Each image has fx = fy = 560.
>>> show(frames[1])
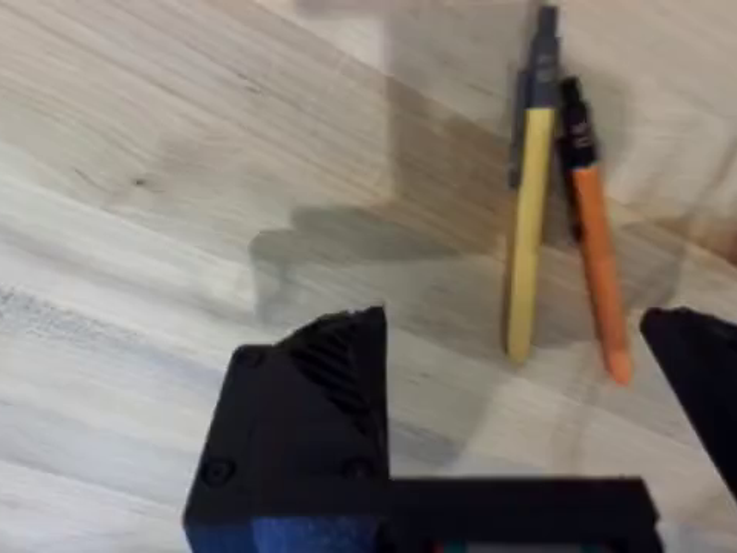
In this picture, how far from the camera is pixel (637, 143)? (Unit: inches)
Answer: 9 inches.
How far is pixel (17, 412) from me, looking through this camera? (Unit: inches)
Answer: 10 inches.
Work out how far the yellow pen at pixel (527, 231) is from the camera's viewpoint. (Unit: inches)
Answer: 9 inches.
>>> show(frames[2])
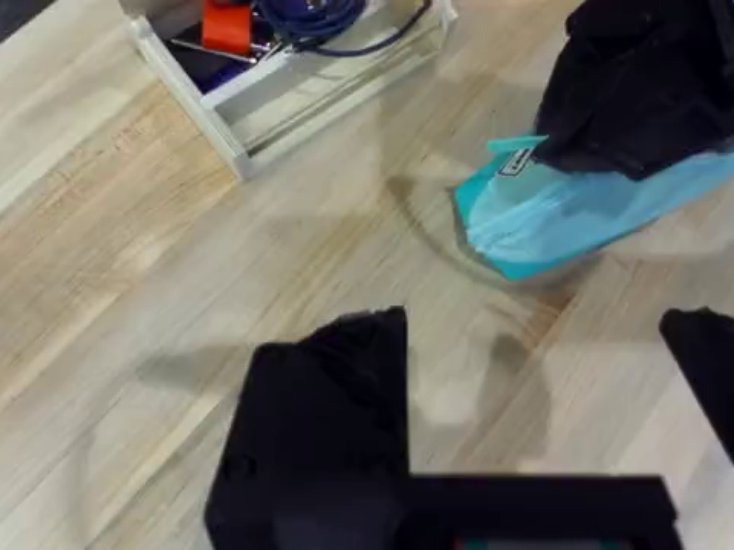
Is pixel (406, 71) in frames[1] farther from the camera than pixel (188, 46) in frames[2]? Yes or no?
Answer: No.
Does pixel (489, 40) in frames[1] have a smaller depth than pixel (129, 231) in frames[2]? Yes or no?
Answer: Yes.
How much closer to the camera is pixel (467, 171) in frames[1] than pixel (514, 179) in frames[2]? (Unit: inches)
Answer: 5 inches.
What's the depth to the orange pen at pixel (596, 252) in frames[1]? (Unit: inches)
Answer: 9 inches.
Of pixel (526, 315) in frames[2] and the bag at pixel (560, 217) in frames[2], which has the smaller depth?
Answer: The bag at pixel (560, 217) in frames[2].
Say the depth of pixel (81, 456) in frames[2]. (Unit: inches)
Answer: 13 inches.
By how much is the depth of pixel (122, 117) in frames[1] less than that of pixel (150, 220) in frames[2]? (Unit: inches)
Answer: 7 inches.
